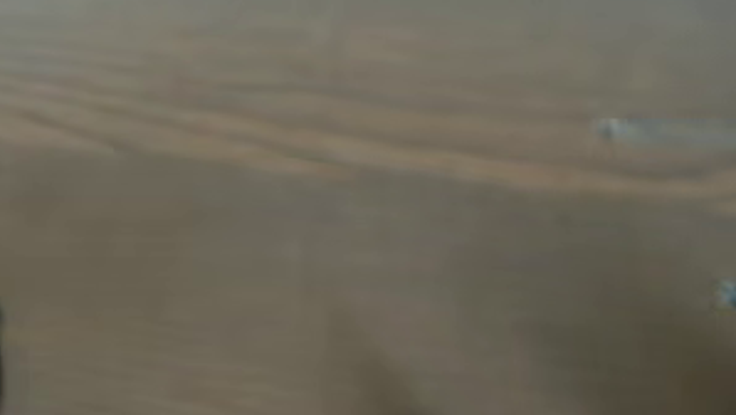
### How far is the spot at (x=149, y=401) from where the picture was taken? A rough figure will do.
roughly 27 centimetres

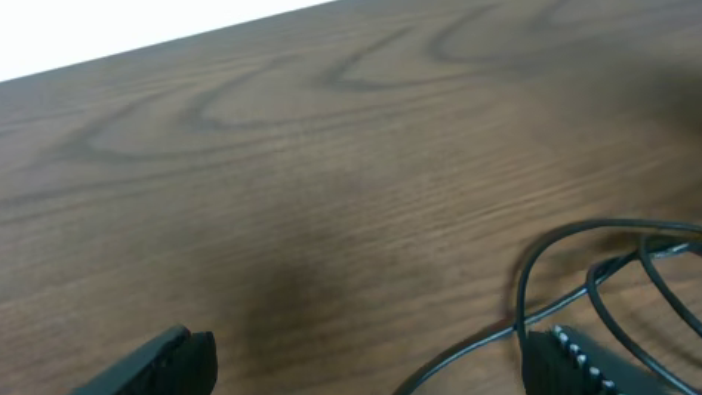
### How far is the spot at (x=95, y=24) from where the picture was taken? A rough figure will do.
roughly 39 centimetres

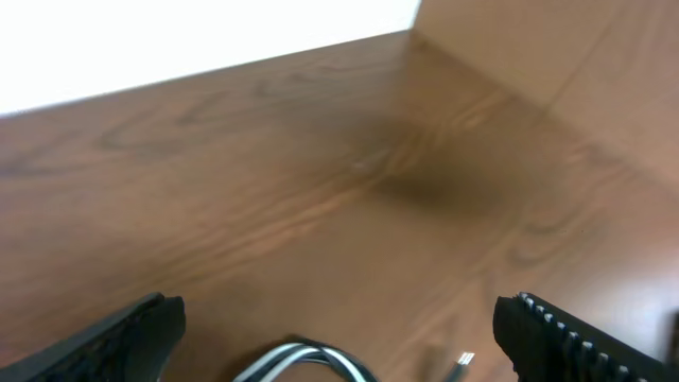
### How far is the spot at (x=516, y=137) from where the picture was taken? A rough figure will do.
roughly 66 centimetres

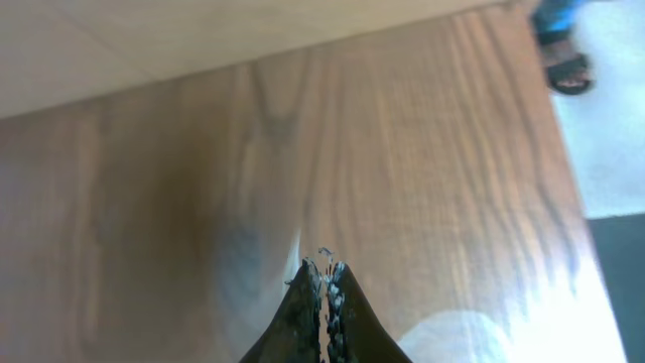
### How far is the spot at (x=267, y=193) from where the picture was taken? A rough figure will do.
roughly 32 centimetres

